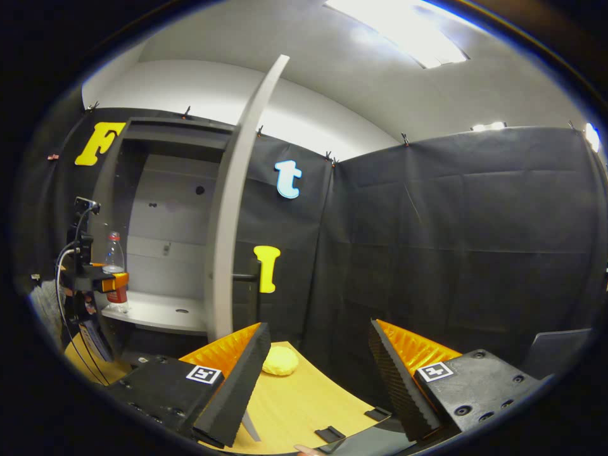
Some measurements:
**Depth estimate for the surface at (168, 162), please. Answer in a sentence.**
From the viewpoint of this photo, the surface at (168, 162) is 24.1 inches away.

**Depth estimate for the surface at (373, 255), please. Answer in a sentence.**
From the viewpoint of this photo, the surface at (373, 255) is 37.8 inches away.

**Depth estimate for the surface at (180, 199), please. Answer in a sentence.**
From the viewpoint of this photo, the surface at (180, 199) is 25.0 inches away.

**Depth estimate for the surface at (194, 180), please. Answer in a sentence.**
From the viewpoint of this photo, the surface at (194, 180) is 26.0 inches away.

